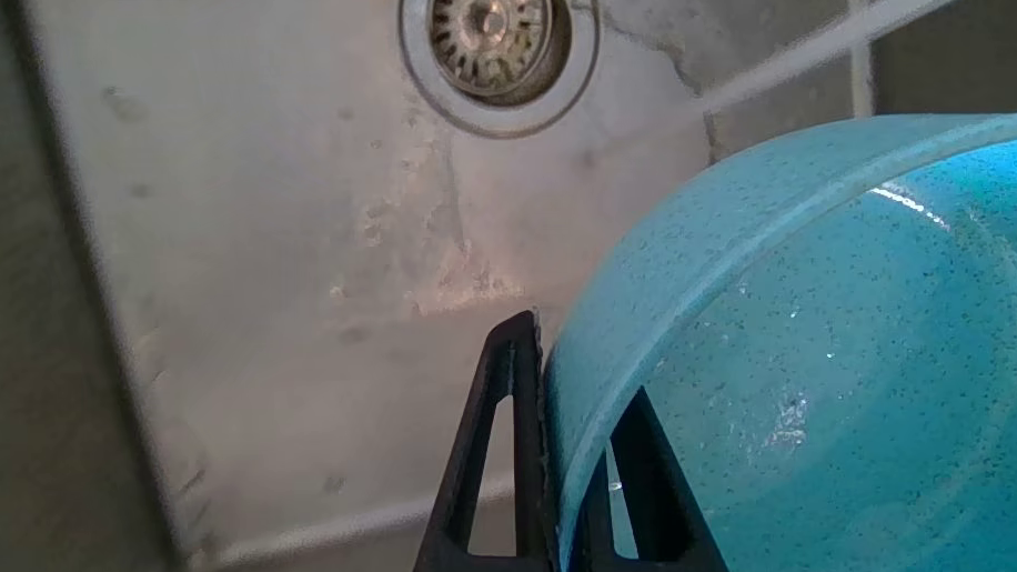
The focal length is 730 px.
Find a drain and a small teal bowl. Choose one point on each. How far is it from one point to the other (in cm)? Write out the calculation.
Drain: pixel (499, 24), depth ≈ 42.6 cm
Small teal bowl: pixel (884, 313), depth ≈ 14.6 cm
Offset across the image ≈ 20.5 cm
Depth offset = 42.6 - 14.6 = 28.0 cm
Straight-line distance = √(offset across the image² + depth offset²) = √(20.5² + 28.0²) = 34.7 cm
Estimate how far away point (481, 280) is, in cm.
45.3
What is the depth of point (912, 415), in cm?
15.3
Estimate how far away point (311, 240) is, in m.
0.42
